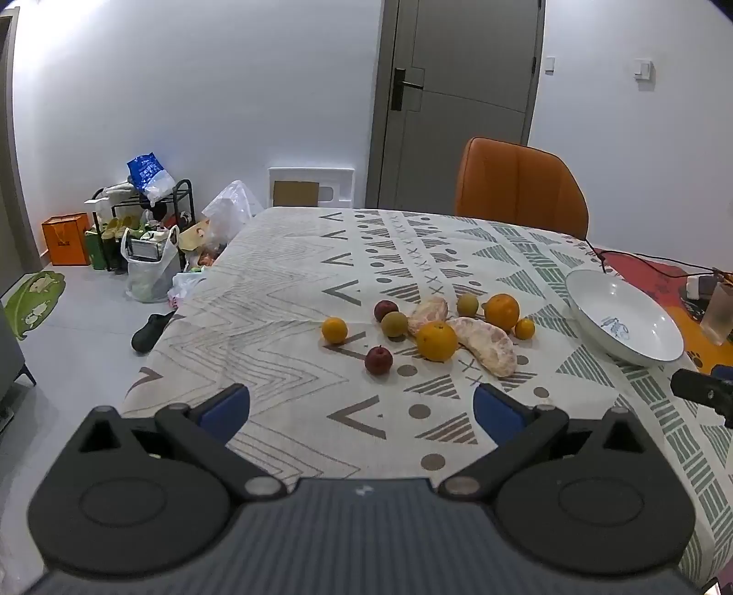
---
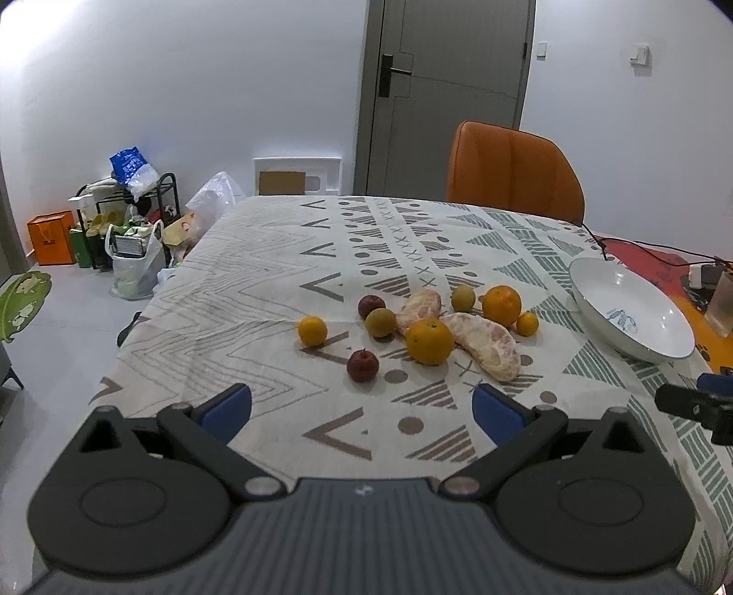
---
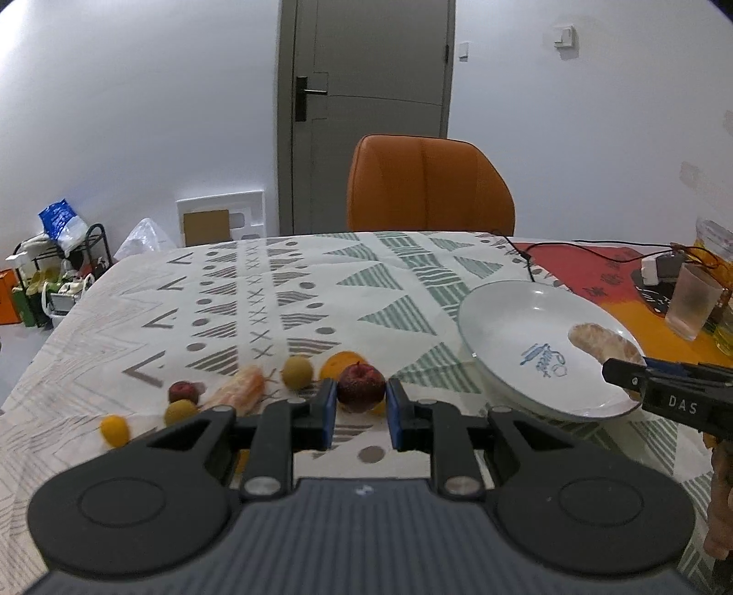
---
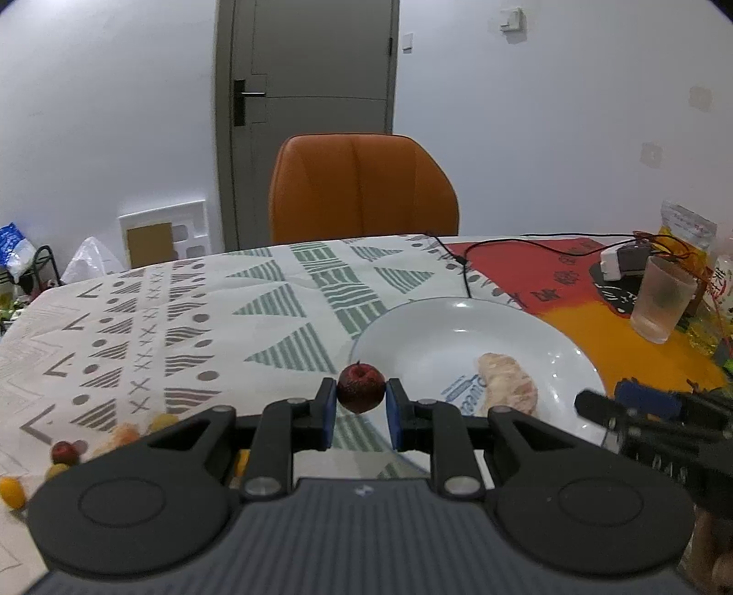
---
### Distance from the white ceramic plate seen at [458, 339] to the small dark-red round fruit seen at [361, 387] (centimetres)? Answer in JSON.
{"value_cm": 18.6}

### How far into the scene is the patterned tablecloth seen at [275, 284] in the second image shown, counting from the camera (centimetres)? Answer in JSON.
{"value_cm": 34.5}

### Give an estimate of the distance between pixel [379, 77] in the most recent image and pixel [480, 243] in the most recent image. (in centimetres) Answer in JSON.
{"value_cm": 136.4}

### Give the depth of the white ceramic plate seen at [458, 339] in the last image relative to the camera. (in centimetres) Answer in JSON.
{"value_cm": 30.6}

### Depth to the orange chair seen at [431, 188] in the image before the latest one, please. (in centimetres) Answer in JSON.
{"value_cm": 83.6}

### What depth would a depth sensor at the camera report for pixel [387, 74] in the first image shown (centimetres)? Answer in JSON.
{"value_cm": 142.5}

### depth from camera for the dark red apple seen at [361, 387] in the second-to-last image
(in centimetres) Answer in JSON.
{"value_cm": 14.2}

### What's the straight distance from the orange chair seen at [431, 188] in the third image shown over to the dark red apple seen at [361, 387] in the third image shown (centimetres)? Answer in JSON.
{"value_cm": 79.2}

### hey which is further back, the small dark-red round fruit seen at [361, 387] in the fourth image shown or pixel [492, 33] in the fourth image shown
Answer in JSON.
{"value": "pixel [492, 33] in the fourth image shown"}

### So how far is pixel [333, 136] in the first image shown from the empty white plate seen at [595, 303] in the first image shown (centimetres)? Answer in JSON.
{"value_cm": 155.1}

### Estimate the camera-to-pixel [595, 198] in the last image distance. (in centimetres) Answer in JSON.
{"value_cm": 69.2}

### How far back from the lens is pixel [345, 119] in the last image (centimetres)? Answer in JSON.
{"value_cm": 150.8}

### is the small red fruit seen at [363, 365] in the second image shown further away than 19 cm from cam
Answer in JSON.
{"value": true}

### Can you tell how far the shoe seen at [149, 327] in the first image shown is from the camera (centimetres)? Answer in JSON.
{"value_cm": 128.0}

